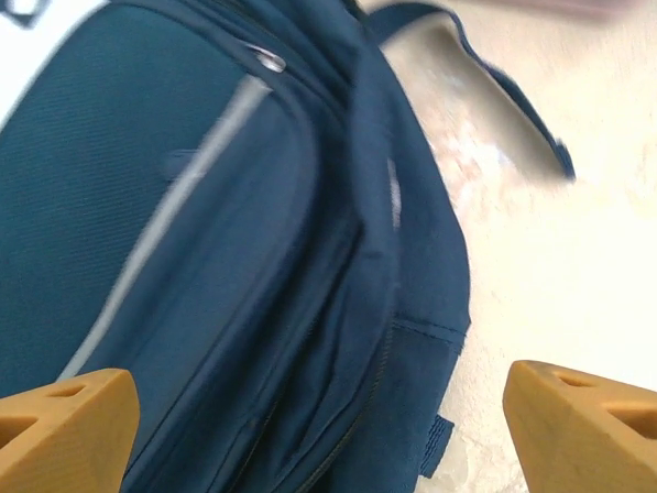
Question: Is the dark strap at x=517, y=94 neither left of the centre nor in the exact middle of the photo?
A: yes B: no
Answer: A

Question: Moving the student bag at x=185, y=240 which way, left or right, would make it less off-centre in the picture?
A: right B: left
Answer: A

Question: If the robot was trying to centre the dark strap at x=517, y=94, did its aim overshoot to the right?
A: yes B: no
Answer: B

